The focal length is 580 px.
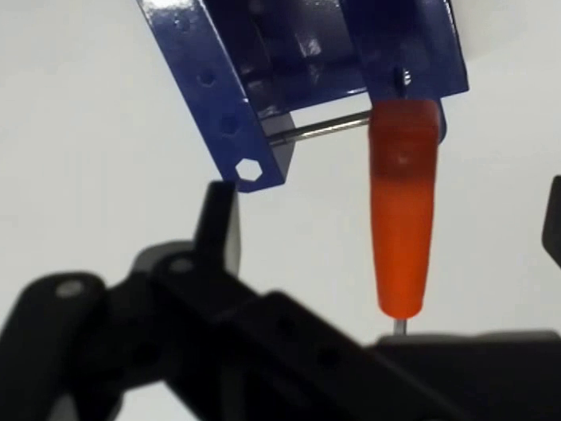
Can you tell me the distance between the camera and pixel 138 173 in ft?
1.253

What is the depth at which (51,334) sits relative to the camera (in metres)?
0.096

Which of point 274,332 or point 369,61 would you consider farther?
point 369,61

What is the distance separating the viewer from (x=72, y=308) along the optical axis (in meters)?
0.102

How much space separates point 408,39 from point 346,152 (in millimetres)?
137

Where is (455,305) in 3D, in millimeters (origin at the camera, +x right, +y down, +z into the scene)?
(124, 67, 409)

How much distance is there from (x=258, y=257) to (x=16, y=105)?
0.599ft

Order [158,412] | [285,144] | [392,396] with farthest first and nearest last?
[158,412] → [285,144] → [392,396]

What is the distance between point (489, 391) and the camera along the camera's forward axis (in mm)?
83

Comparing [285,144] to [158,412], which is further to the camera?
[158,412]

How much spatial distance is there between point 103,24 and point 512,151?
0.252 m

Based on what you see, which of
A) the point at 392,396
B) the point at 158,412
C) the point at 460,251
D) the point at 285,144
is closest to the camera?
the point at 392,396

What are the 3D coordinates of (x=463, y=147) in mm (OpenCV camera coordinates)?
(111, -38, 348)

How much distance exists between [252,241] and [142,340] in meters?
0.297

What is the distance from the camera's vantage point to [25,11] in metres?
0.338

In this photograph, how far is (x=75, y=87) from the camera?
1.176 feet

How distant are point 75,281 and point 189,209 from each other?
0.281 metres

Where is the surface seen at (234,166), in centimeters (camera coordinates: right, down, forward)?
(-2.0, -2.0, 25.9)

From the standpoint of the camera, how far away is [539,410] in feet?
0.262

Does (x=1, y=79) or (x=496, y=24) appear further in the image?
(x=1, y=79)

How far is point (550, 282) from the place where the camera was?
1.263 ft

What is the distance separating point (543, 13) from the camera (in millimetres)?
302
